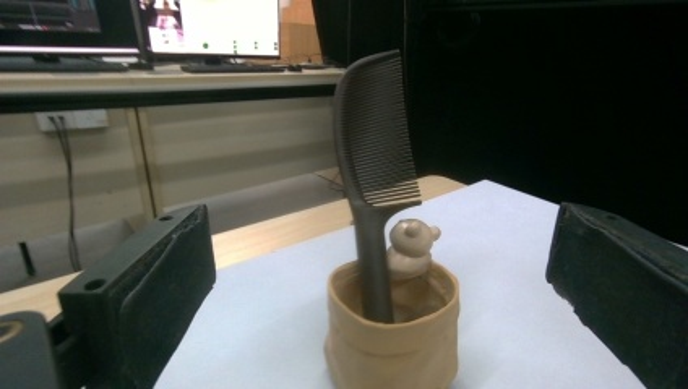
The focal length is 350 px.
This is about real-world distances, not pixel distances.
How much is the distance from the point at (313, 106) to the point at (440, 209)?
1.284 metres.
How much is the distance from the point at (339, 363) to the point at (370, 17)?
1.227 metres.
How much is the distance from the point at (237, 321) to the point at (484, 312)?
0.202 metres.
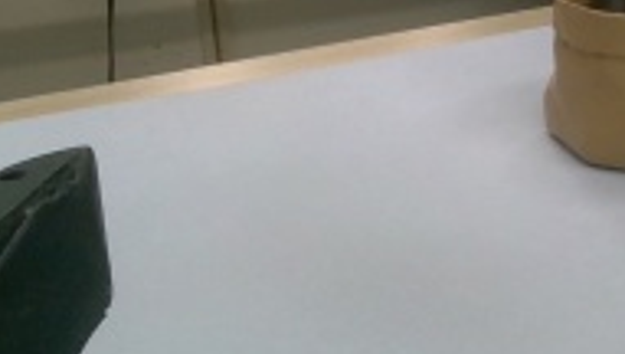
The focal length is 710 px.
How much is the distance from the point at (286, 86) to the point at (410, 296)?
0.215 metres.
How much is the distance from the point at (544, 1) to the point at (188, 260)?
1.814 metres.
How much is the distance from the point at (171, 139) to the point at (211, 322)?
0.155 metres.
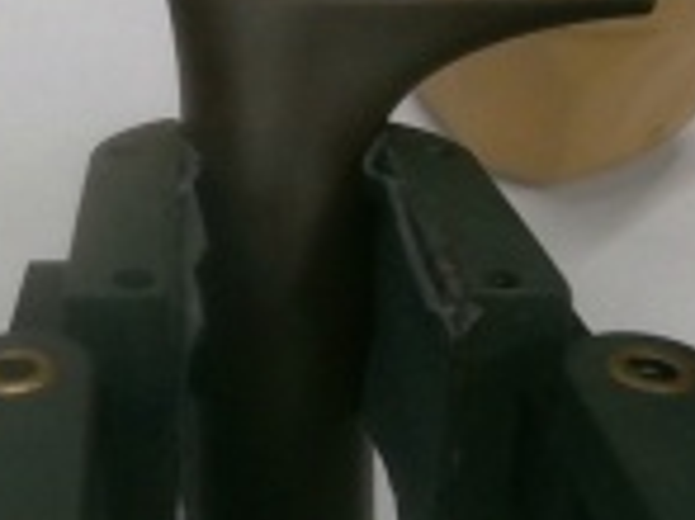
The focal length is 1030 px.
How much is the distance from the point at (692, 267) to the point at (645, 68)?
0.058 metres.
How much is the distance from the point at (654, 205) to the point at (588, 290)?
0.041 metres.
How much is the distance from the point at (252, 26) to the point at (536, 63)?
0.194 metres.
